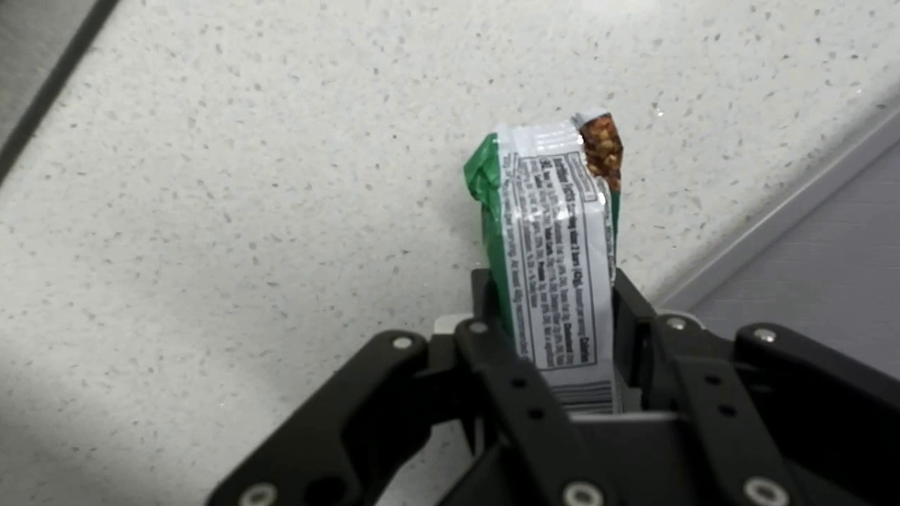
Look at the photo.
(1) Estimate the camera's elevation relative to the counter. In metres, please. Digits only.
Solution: 0.201
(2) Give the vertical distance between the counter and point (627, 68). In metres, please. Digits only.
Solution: 0.000
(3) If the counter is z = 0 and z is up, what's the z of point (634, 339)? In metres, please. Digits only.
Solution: 0.075
